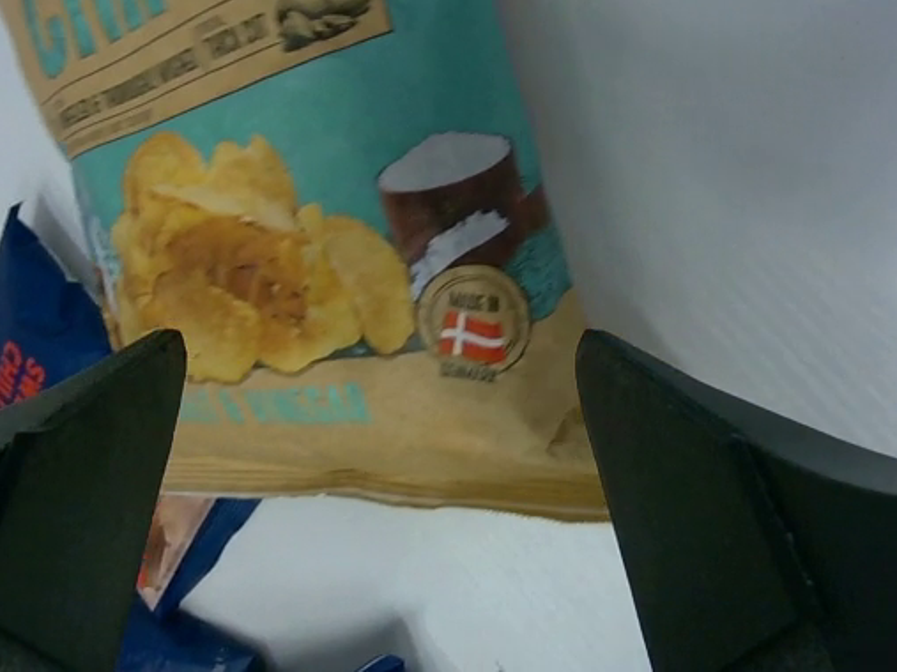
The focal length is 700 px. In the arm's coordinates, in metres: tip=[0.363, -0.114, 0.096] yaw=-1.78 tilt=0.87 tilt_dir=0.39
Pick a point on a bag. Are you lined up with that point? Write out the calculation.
Bag: at (250, 7)
Going straight down, the gripper lands at: (445, 314)
Offset right in the image ≈ -0.049 m
Offset up in the image ≈ 0.077 m
Image right, in the arm's axes = (cos(yaw), sin(yaw)) = (cos(-1.78), sin(-1.78)) = (-0.208, -0.978)
Image up, in the arm's axes = (-sin(yaw), cos(yaw)) = (0.978, -0.208)
Move = offset right × image right + offset up × image up = -0.049 × (-0.208, -0.978) + 0.077 × (0.978, -0.208) = (0.085, 0.032) m
New position = tip + move = (0.363, -0.114) + (0.085, 0.032) = (0.448, -0.082) m
Length of the move = √(0.085² + 0.032²) = 0.091 m
Lined up (within 0.02 m)? 0.091 ≥ 0.02, so no
